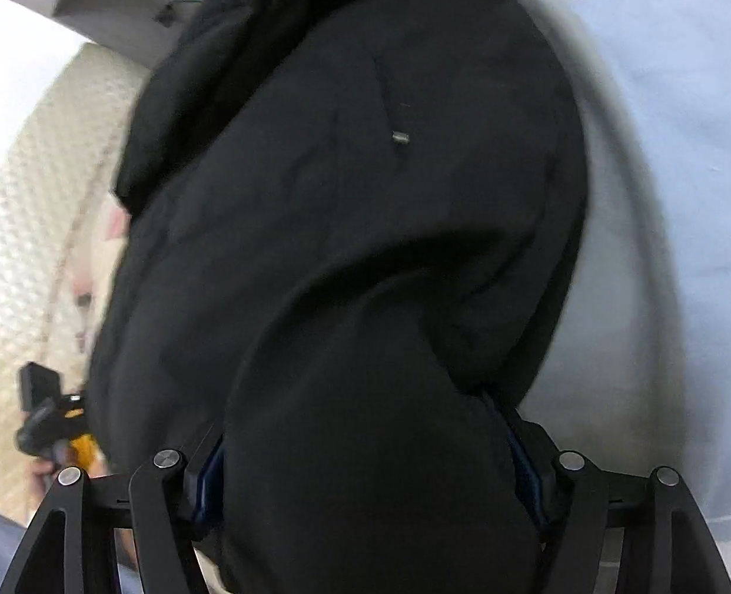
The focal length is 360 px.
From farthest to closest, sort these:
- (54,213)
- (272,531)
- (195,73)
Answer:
(54,213) → (195,73) → (272,531)

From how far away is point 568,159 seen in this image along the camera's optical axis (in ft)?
0.30

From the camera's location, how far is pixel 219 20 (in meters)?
0.23

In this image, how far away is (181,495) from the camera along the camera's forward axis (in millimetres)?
66

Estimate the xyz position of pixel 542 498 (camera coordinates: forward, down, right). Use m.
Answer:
(0.061, 0.043, 0.038)

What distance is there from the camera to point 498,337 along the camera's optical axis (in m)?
0.09

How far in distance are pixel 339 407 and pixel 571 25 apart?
5.13 inches

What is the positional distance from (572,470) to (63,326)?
1131 millimetres

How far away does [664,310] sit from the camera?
64 mm

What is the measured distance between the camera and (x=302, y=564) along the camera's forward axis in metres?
0.05

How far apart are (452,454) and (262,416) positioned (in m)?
0.04

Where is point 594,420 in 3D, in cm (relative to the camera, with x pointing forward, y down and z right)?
(7.3, 3.1, 5.7)

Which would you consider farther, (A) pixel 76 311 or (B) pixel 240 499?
(A) pixel 76 311

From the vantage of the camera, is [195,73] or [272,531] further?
[195,73]

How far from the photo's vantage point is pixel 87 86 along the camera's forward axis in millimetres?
789

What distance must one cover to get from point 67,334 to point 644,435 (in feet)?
3.76

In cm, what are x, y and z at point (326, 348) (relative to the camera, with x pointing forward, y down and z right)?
(8.5, 1.2, -0.9)

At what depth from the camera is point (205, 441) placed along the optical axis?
3.17 inches

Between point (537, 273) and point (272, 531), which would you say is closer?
point (272, 531)

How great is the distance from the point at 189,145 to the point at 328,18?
20.9cm

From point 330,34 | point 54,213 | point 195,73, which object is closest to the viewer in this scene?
point 330,34

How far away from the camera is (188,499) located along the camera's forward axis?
6.3 cm

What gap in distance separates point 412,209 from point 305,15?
0.26m
